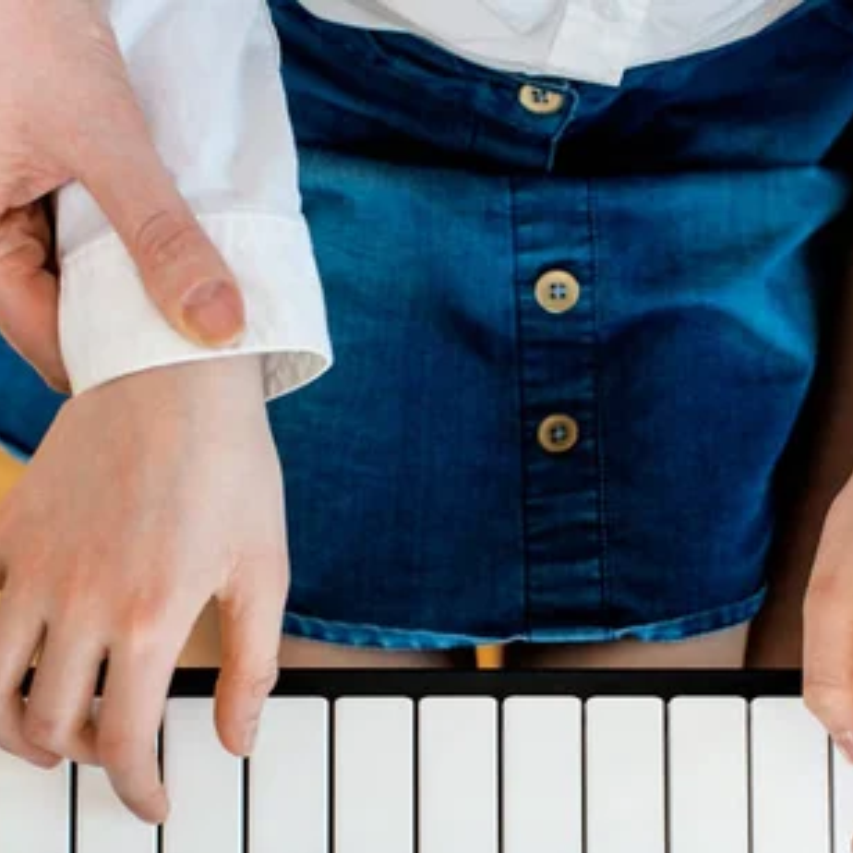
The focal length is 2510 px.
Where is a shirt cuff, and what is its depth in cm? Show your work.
Location: (153, 342)
Edges: (59, 319), (322, 294)
Size in the image = √((322 - 59)² + (319 - 294)²) = 264 px
True size ≈ 6.9 cm
Depth = focal length · true size / size in the image = 2510 · 6.9 / 264 = 65.6 cm
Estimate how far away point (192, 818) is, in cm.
64.9
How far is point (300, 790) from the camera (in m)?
0.652
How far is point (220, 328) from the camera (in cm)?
63.8
